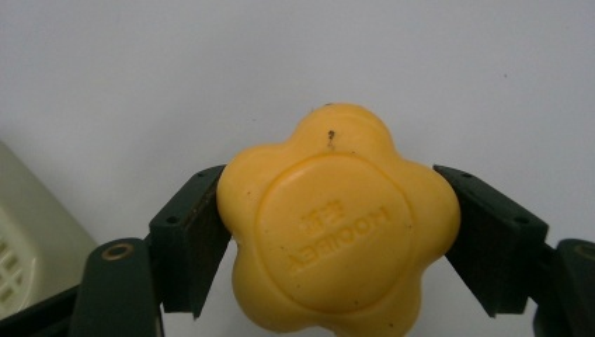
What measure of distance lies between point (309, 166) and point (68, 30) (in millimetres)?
203

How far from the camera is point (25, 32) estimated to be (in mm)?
186

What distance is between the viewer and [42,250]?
11.7 cm

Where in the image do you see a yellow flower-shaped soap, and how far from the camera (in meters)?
[337,222], 0.065 meters

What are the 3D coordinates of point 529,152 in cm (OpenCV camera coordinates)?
(10.8, -0.8, 14.1)

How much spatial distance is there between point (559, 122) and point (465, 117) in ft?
0.140

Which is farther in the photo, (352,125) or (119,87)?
(119,87)

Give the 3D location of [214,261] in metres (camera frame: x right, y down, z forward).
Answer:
(-0.022, 0.025, 0.081)

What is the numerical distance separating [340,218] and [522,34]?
0.543ft

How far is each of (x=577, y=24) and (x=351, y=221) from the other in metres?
0.184

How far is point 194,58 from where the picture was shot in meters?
0.171

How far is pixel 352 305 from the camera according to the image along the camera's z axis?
0.220ft

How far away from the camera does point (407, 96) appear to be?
0.154 meters

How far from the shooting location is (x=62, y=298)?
0.060 m

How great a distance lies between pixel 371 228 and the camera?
0.213 ft

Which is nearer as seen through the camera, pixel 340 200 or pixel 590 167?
pixel 340 200

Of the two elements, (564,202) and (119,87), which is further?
(119,87)

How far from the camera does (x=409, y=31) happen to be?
16.5 cm
